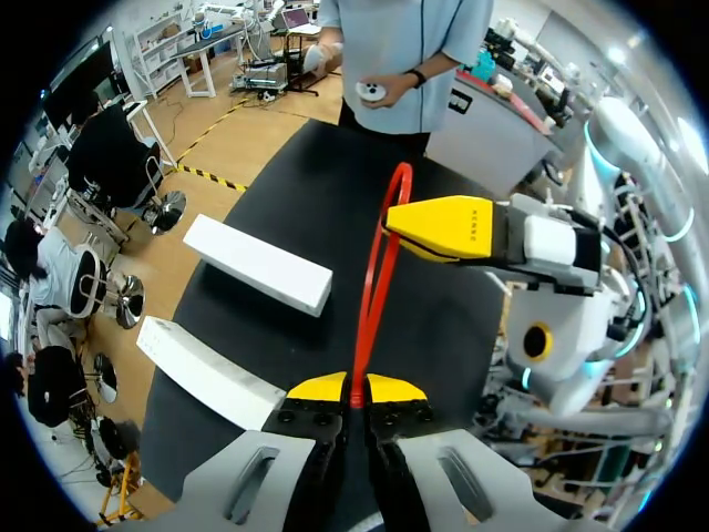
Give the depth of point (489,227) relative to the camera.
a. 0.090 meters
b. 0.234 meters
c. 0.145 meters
a
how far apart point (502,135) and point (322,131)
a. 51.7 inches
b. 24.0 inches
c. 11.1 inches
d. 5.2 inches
a
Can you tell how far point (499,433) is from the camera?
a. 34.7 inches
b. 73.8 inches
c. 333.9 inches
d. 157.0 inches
a
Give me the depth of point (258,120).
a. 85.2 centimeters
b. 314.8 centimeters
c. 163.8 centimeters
c
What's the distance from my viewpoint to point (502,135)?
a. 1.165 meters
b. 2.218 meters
a
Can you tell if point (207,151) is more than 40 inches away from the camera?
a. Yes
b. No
a
